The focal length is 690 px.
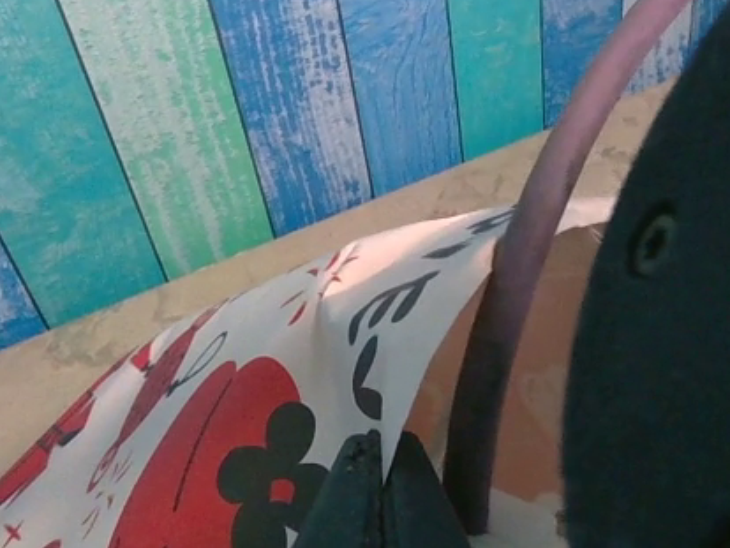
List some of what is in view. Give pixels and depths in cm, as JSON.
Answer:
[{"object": "paper bag", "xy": [189, 469], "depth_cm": 15.2}]

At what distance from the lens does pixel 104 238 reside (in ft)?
1.708

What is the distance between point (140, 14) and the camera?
1.493 ft

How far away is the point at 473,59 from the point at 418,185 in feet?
0.395

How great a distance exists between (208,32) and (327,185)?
0.532 feet

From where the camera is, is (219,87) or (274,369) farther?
(219,87)

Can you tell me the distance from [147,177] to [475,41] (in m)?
0.295

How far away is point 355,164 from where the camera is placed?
0.587 m

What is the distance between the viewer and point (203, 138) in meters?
0.517

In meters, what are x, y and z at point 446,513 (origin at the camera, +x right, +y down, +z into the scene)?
(0.008, 0.024, 0.071)

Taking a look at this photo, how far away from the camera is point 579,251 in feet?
0.502

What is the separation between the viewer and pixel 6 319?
517 mm

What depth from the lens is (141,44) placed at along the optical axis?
1.526 feet

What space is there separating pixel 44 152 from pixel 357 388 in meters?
0.429

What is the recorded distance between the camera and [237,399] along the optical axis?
152 mm

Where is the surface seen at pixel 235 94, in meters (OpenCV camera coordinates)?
(-0.097, -0.135, 0.511)

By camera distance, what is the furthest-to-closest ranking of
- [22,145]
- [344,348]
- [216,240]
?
[216,240]
[22,145]
[344,348]

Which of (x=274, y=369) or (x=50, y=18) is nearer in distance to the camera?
(x=274, y=369)
